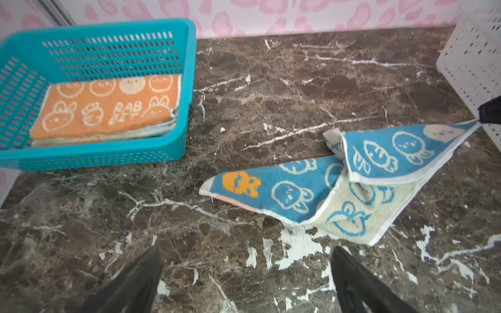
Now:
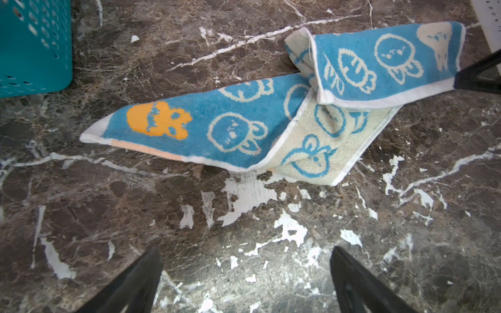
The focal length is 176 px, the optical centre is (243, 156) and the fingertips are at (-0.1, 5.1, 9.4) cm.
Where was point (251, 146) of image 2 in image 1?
[301, 206]
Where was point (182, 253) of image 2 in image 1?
[247, 288]
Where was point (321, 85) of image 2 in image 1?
[350, 169]
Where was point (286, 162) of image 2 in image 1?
[330, 221]
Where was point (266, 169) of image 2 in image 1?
[313, 225]
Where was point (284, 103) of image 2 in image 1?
[325, 177]
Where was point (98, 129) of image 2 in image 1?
[207, 186]
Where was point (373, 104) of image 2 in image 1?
[397, 181]
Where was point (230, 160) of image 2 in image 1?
[287, 215]
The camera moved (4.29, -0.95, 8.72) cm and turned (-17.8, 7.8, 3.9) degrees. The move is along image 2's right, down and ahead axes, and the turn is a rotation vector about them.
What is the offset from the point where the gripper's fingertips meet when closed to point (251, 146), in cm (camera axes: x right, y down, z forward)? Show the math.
In image 1: (301, 206)
Lens distortion: small
Corrected for the turn = (301, 206) rotated by (17.8, -7.8, -3.9) degrees = (275, 146)
Shift in x = 275 - 251 = 24 px
Pixels from centre = 275 - 243 = 32 px
Depth = (focal length · move right - pixels from centre · move ahead) / shift = (176 · 4.29 - 32 · 8.72) / 24 = (755.04 - 279.04) / 24 = 476 / 24 = 19.8 cm
Right of the camera = (x - centre x) · depth / focal length = (251 - 243) · 19.8 / 176 = 0.9 cm
Down from the camera = (y - centre y) · depth / focal length = (146 - 156) · 19.8 / 176 = -1.1 cm
Offset = (right, down, depth) - fingertips = (0.9, -1.1, 19.8) - (-0.1, 5.1, 9.4) = (1.0, -6.2, 10.4) cm
Between the fingers? no
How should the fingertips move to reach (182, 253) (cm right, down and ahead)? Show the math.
In image 1: (247, 288)
Lens distortion: small
Corrected for the turn = (247, 288) rotated by (17.8, -7.8, -3.9) degrees = (230, 217)
Shift in x = 230 - 182 = 48 px
Pixels from centre = 230 - 243 = -13 px
Depth = (focal length · move right - pixels from centre · move ahead) / shift = (176 · 4.29 - (-13) · 8.72) / 48 = (755.04 - (-113.36)) / 48 = 868.4 / 48 = 18.1 cm
Right of the camera ≈ -6.3 cm
Down from the camera ≈ 9.3 cm
Offset = (right, down, depth) - fingertips = (-6.3, 9.3, 18.1) - (-0.1, 5.1, 9.4) = (-6.2, 4.2, 8.7) cm
Between the fingers? no
